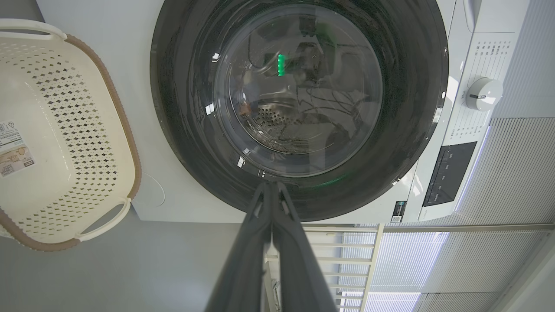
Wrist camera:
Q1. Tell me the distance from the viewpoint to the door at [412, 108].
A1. 12.1 in from the camera.

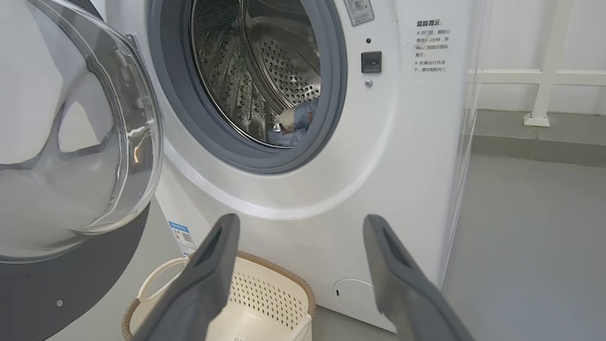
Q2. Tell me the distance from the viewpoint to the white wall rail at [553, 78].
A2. 28.6 in from the camera.

